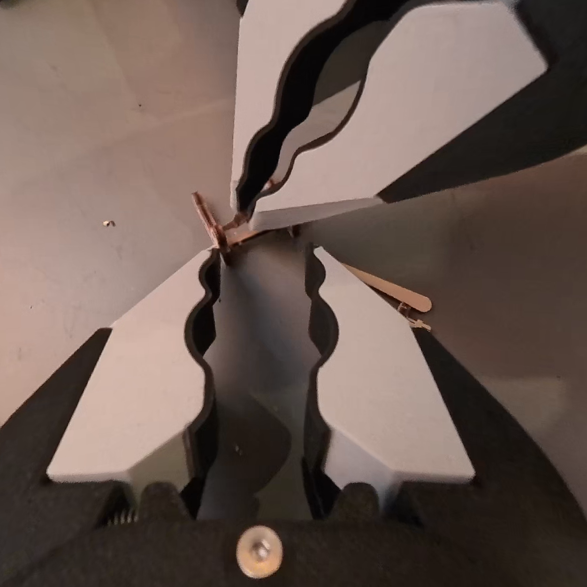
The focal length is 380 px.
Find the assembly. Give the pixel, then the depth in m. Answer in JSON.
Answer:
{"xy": [226, 231], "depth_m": 0.160}

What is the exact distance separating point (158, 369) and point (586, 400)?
0.552 feet

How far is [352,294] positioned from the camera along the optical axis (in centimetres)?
10.7

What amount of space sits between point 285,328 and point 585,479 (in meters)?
0.126

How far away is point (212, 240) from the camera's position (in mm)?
161

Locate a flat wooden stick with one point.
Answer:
(392, 290)

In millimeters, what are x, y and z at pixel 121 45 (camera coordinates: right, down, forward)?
(-88, -125, 182)

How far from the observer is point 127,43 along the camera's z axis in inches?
7.19

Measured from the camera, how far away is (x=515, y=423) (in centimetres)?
7.4

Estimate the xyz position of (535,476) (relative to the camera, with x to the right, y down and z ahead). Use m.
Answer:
(0.039, 0.030, 0.066)

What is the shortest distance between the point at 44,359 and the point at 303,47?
140 mm

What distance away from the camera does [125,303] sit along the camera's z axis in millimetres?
149

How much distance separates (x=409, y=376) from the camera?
0.270 ft

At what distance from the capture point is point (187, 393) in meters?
0.075

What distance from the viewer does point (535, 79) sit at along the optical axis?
0.068m

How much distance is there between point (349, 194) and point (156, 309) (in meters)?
0.059
